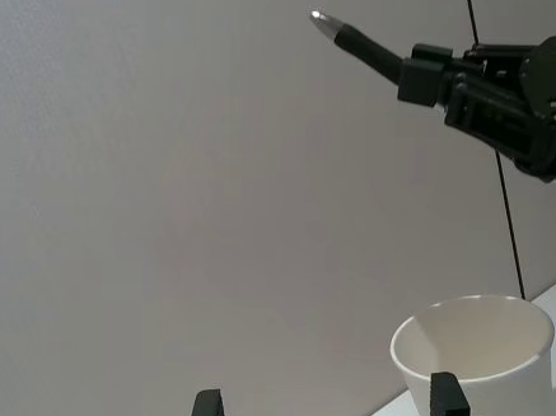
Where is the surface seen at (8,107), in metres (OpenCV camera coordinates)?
(-0.140, -0.052, 0.270)

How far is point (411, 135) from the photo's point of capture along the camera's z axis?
1.299ft

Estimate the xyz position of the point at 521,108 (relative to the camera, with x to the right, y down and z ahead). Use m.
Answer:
(0.090, -0.037, 0.181)

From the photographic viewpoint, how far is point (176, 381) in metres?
0.32

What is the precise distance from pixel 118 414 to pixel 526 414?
9.15 inches

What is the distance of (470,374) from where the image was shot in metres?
0.31

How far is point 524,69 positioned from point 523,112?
2.6 cm

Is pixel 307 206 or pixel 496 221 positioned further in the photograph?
pixel 496 221

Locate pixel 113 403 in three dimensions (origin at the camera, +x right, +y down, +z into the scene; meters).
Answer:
(-0.099, 0.118, 0.301)

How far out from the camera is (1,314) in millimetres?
272

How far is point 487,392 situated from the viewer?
238 mm

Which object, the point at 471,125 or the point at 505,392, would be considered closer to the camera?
the point at 471,125

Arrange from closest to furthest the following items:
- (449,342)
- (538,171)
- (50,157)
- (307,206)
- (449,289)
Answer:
(538,171)
(50,157)
(449,342)
(307,206)
(449,289)

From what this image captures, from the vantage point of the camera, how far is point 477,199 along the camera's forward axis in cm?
43.4

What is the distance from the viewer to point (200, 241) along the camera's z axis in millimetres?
322

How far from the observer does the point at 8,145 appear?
0.888ft

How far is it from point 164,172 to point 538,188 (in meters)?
0.36

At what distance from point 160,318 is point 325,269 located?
4.81 inches

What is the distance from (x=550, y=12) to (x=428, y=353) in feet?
1.16

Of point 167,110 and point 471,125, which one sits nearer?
point 471,125

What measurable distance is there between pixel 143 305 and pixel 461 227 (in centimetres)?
27.3

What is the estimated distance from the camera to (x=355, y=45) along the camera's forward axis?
223 mm

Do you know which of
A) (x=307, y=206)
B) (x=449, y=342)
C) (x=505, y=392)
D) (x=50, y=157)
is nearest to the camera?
(x=505, y=392)
